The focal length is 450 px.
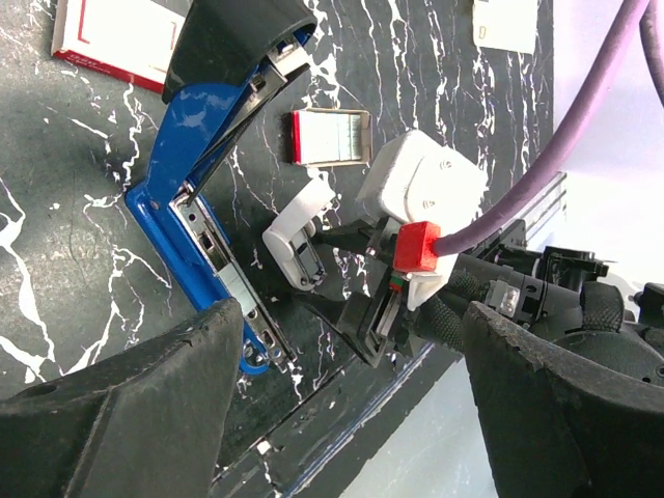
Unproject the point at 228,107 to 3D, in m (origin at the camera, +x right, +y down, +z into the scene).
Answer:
(-0.032, -0.045, 0.144)

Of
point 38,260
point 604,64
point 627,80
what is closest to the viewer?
point 604,64

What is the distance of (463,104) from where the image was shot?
1.596ft

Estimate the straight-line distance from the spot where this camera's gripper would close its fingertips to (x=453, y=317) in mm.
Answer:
113

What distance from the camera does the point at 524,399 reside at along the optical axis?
0.298 ft

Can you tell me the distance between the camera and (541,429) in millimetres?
83

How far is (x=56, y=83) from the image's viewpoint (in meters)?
0.214

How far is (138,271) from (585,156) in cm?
71.8

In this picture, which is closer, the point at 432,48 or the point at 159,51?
the point at 159,51

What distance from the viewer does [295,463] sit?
1.220 feet

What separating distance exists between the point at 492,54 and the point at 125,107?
0.437 m

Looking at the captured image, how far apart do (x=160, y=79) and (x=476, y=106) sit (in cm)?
38.3

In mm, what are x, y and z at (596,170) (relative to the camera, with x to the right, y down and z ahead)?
(437, -129, 714)

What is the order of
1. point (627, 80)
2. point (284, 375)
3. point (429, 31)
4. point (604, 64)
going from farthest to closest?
point (627, 80), point (429, 31), point (284, 375), point (604, 64)

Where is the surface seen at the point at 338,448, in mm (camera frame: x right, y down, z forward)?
(7, 182, 407)

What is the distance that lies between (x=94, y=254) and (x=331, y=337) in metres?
0.201

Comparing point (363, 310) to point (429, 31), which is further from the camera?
point (429, 31)

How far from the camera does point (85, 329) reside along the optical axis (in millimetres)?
239

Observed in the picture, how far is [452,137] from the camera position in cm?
47.9

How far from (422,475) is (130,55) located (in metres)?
0.536

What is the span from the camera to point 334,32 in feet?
1.098

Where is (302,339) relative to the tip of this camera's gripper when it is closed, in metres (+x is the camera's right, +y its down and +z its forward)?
(-0.029, 0.053, 0.207)

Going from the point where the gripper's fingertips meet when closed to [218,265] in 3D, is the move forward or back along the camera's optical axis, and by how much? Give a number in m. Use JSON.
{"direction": "forward", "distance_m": 0.108}

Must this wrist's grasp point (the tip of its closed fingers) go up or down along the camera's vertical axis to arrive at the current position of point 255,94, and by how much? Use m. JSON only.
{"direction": "up", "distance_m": 0.066}

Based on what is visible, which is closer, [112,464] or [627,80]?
[112,464]

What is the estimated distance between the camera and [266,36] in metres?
0.119

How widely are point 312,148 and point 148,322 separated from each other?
160 millimetres
